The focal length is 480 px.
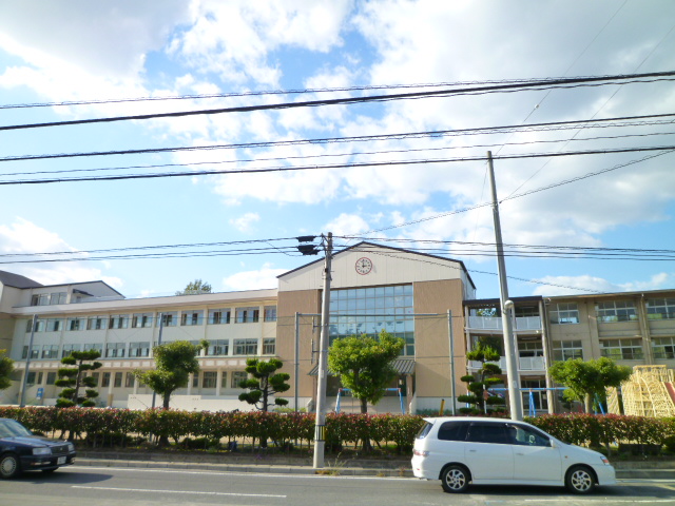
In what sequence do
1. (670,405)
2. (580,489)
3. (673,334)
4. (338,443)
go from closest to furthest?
(580,489) → (338,443) → (670,405) → (673,334)

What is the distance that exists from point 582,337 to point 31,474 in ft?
108

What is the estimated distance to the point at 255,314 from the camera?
1678 inches

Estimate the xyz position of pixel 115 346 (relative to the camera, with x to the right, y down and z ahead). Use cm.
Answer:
(-2124, 893, 4616)

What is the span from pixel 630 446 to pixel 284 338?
28403mm

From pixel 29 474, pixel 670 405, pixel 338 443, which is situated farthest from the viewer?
pixel 670 405

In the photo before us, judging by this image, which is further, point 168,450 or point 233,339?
point 233,339

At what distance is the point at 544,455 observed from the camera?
10.4m

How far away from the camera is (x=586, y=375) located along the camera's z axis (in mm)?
19172

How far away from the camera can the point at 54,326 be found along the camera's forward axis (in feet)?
160

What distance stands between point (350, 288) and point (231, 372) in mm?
13060

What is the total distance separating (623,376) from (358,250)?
22.3 meters

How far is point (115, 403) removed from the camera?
4400 cm

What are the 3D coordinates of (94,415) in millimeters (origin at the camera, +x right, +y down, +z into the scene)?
(-8424, 5646, 16719)

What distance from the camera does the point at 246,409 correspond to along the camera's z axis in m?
34.2

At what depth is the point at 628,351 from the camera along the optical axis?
109 feet

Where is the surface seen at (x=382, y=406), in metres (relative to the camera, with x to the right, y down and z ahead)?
(3.12, 10.67, 33.56)

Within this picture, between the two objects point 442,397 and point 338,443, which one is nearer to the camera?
point 338,443

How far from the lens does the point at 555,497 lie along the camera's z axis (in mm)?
9867

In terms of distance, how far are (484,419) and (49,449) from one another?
34.6ft

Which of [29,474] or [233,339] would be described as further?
[233,339]

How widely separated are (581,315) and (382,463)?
25910 millimetres

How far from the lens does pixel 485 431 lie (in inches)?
428
